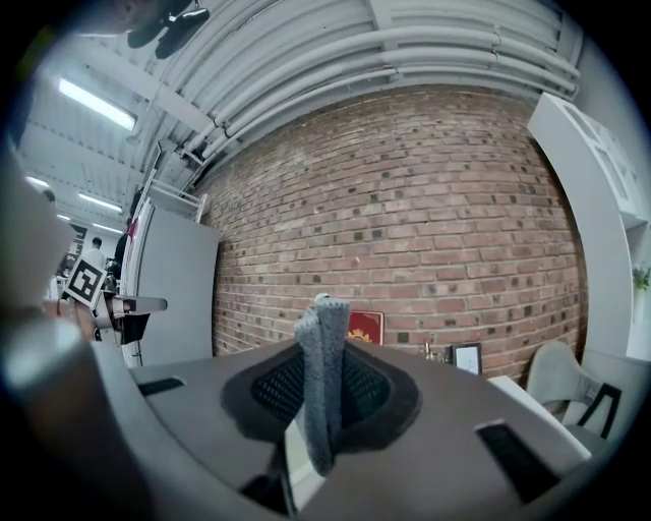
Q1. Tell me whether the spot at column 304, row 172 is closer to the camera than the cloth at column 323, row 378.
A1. no

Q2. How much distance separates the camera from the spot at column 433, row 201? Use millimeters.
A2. I'd estimate 551 millimeters.

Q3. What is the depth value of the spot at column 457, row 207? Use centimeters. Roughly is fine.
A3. It's roughly 51 centimeters from the lens.

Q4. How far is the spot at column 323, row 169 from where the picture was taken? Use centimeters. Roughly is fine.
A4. Approximately 81 centimeters.

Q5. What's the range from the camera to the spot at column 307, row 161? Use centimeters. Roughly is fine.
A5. Somewhere near 88 centimeters.

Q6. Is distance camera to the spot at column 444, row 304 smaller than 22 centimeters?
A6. no

